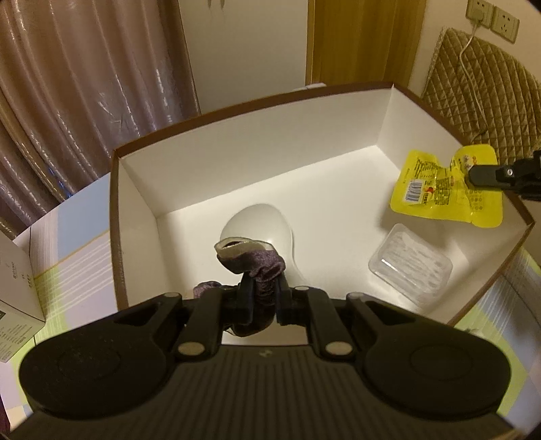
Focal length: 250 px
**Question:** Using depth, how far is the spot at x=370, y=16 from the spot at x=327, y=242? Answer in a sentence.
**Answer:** A straight line from the spot at x=370, y=16 to the spot at x=327, y=242 would be 53.6 cm long.

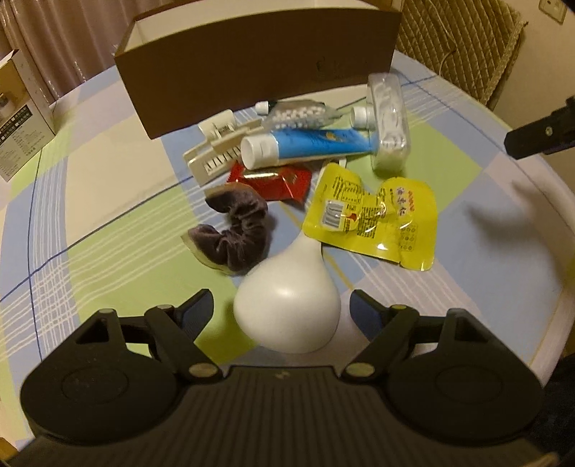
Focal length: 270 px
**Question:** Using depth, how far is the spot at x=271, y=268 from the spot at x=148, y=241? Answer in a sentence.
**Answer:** A straight line from the spot at x=271, y=268 to the spot at x=148, y=241 would be 12.3 cm long.

